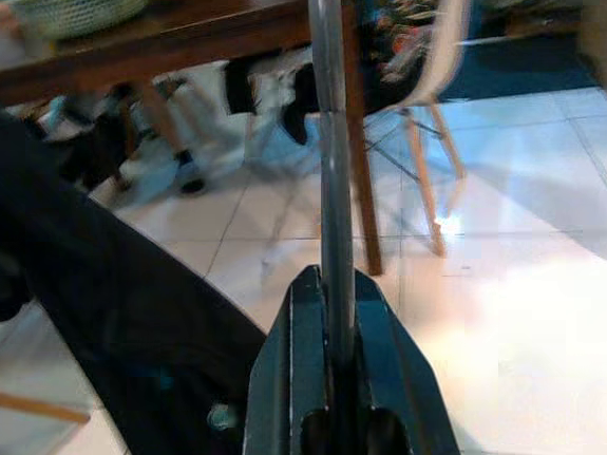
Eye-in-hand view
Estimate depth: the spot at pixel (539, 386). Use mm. 833 mm.
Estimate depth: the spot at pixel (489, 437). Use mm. 786 mm.
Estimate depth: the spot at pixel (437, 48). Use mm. 851 mm.
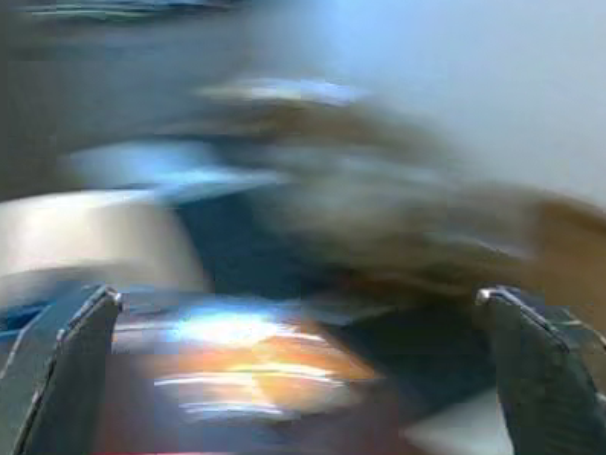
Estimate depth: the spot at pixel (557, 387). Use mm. 86 mm.
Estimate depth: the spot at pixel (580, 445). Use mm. 81 mm.
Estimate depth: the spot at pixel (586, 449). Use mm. 80 mm.
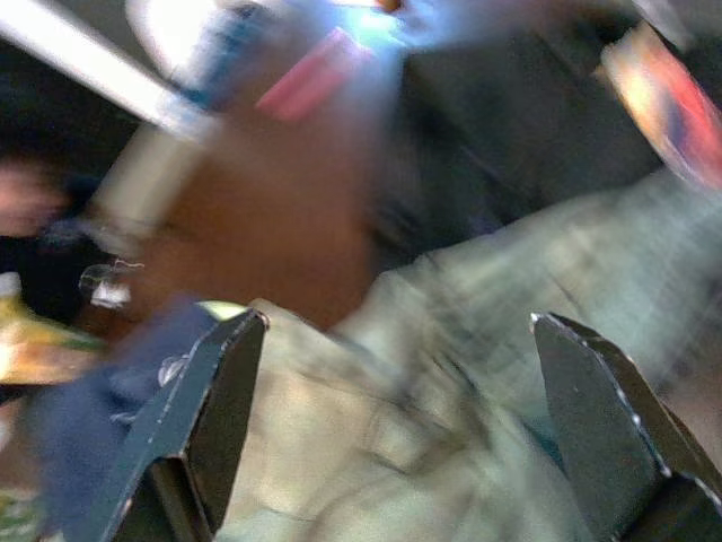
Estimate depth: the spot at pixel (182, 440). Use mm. 67 mm.
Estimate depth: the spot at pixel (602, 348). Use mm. 87 mm.
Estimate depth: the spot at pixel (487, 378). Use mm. 205 mm.
